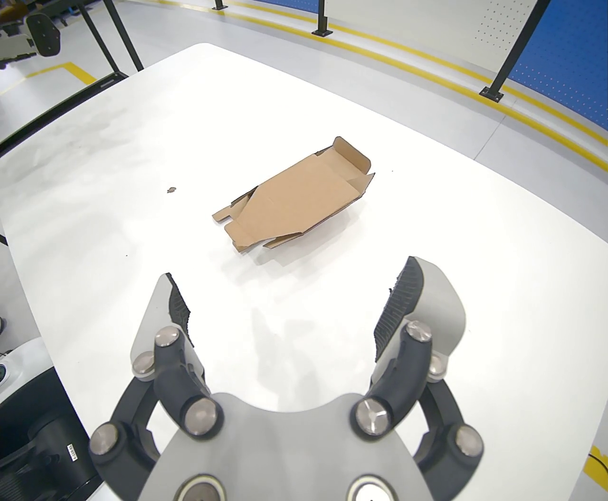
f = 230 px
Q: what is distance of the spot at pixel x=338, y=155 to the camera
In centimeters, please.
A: 36.1 cm
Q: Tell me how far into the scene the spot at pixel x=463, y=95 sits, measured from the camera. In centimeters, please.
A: 141.3 cm
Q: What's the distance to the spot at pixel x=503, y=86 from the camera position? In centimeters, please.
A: 136.7 cm
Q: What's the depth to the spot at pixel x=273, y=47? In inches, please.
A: 72.3 in
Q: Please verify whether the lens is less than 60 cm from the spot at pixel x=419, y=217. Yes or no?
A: yes
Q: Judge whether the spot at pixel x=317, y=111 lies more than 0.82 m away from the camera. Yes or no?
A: no
